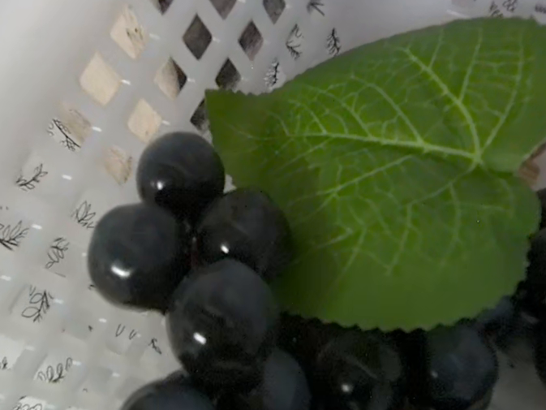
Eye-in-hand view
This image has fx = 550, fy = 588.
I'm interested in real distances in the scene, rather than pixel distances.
Could you work out the distance between the spot at pixel [148, 192] and the spot at pixel [346, 228]?
Roughly 1.4 inches.
Distance of the spot at pixel [346, 228] from the lens?
Depth: 3.9 inches.
The spot at pixel [33, 177] from the spot at pixel [33, 50], distance?
Around 0.8 inches, point to point.
What's the z-distance of the spot at pixel [33, 177] from the camera?
3.8 inches from the camera.
Could you estimate how far the spot at pixel [148, 192] is from the camera?
The camera is 3.8 inches from the spot at pixel [148, 192].
Work out how far the spot at pixel [106, 288] is from the camera's viewpoint.
It's roughly 3.4 inches from the lens.
Does the camera see the spot at pixel [502, 46] from a shorter distance than the spot at pixel [33, 50]?
No
How far does the spot at pixel [230, 60] lie from the point of view of this shot?
Depth: 5.0 inches.
